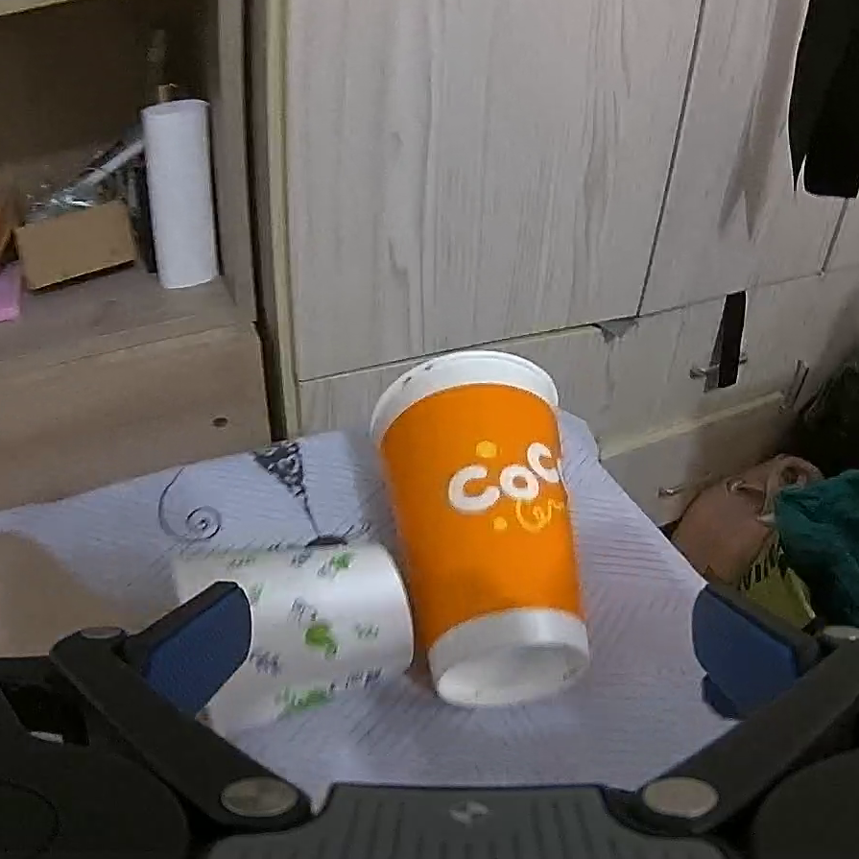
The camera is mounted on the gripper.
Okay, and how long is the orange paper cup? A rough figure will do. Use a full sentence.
At its longest, the orange paper cup measures roughly 15 cm.
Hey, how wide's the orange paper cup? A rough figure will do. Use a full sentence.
The true width of the orange paper cup is 7 cm.
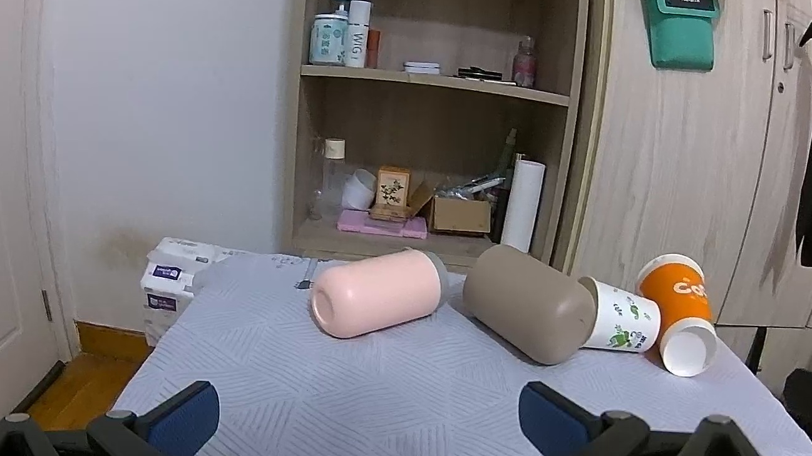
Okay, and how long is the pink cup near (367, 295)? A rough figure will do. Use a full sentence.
At its longest, the pink cup near (367, 295) measures roughly 12 cm.
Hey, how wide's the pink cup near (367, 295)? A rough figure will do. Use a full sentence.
The true width of the pink cup near (367, 295) is 6 cm.
